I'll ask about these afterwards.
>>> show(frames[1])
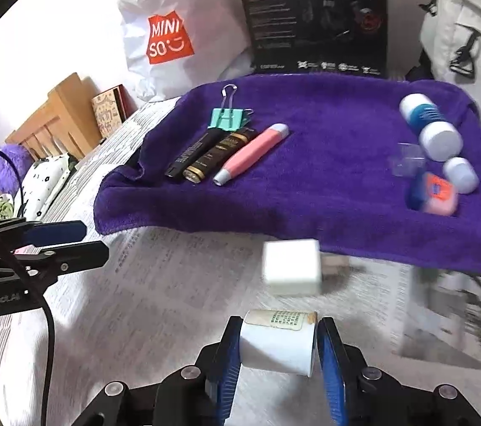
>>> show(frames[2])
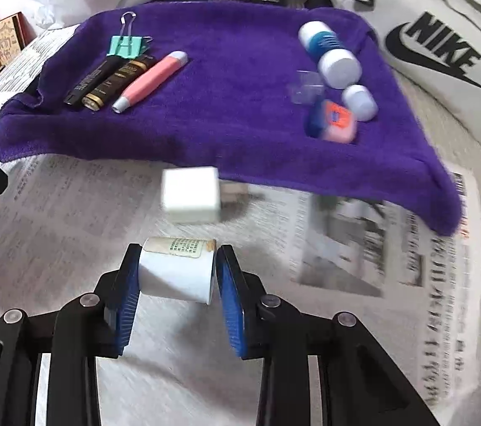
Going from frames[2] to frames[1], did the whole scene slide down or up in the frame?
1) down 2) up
1

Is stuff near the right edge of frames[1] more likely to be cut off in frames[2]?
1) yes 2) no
2

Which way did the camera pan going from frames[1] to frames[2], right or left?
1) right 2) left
1

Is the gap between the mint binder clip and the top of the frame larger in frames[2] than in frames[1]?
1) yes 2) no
2

